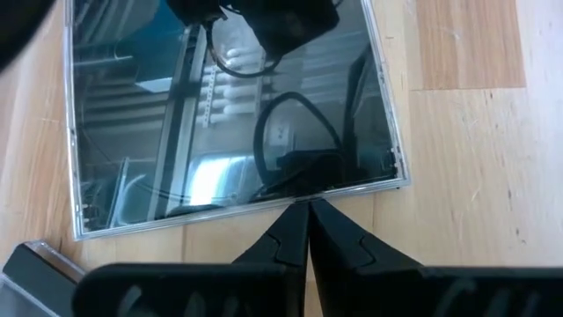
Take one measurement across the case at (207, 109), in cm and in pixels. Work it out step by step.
Physical span ≈ 13.2 cm
Edges: (67, 120), (391, 96)
Apparent span = √((391 - 67)² + (120 - 96)²) = 325 px
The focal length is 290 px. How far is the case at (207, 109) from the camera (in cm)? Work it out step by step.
Depth = focal length × physical span / apparent span = 290 × 13.2 / 325 = 11.8 cm
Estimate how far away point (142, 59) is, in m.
0.119
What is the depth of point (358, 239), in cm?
7.1
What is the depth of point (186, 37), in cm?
11.7
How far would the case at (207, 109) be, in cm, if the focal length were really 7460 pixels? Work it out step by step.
Depth = focal length × physical span / apparent span = 7460 × 13.2 / 325 = 303.0 cm
